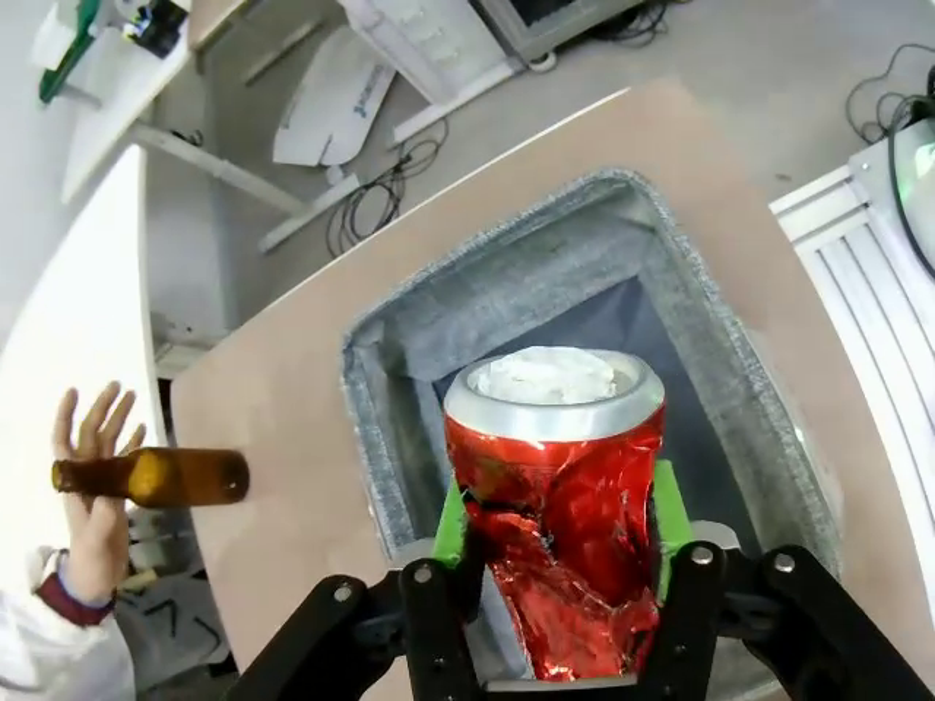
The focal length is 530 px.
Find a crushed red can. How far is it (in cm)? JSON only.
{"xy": [552, 478], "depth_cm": 10.3}
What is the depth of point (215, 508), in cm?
48.2
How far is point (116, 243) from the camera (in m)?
0.697
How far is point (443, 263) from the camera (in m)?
0.309
